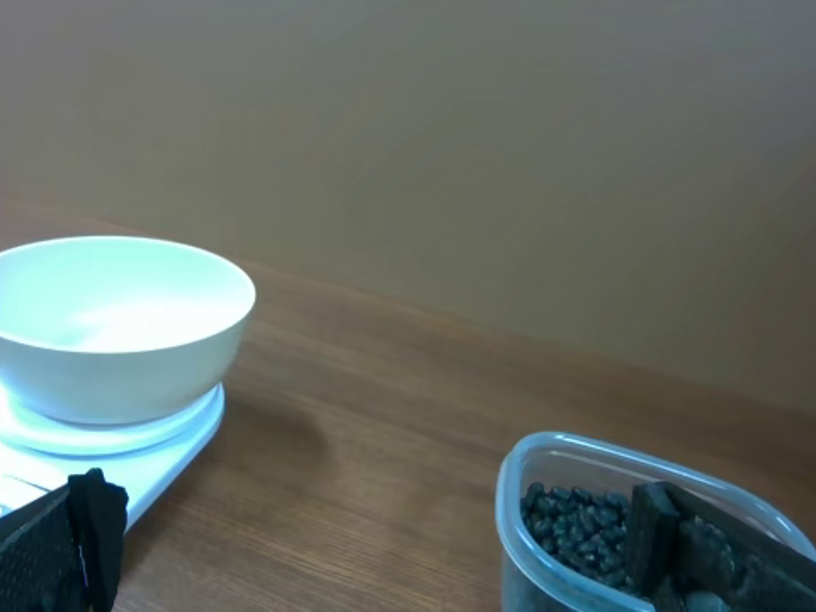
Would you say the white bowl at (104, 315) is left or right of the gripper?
My answer: left.

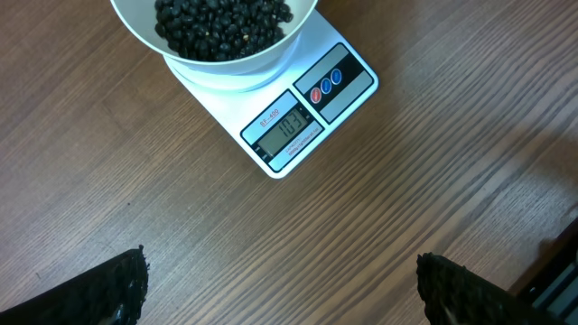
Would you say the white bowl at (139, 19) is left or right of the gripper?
My answer: left.

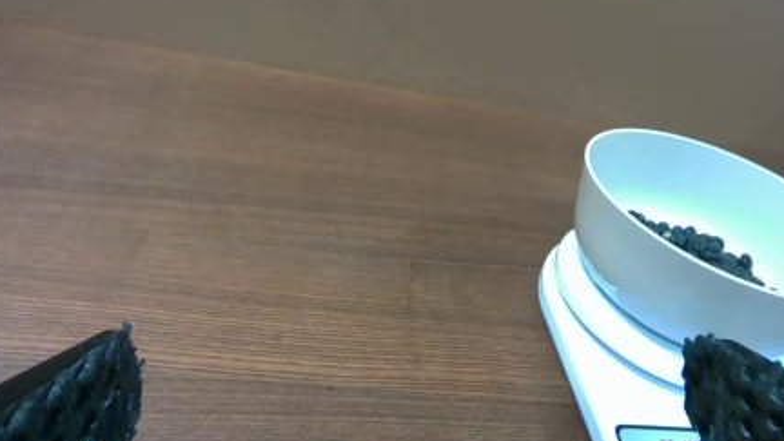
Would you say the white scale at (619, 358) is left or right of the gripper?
My answer: right.

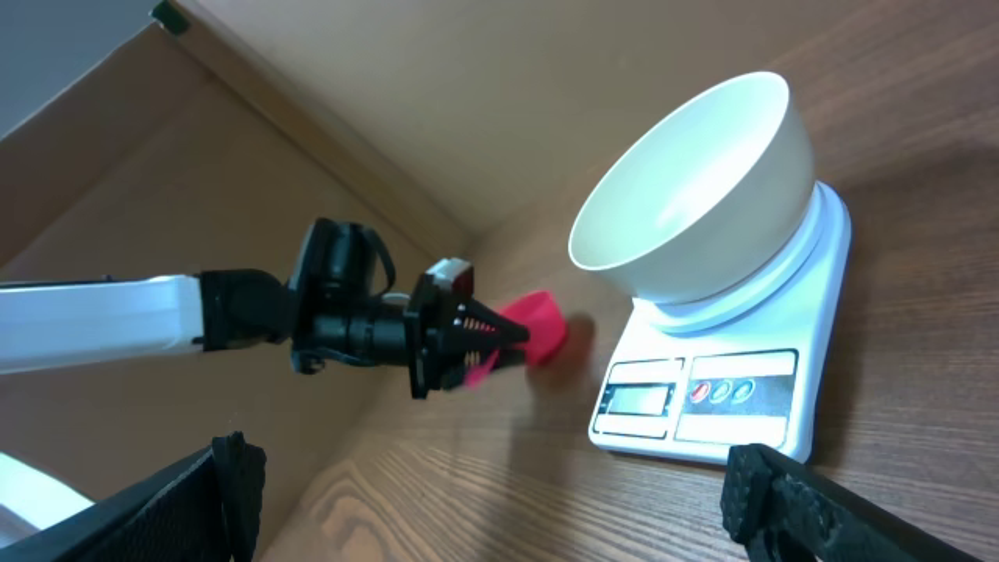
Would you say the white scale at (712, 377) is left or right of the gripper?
My answer: right.

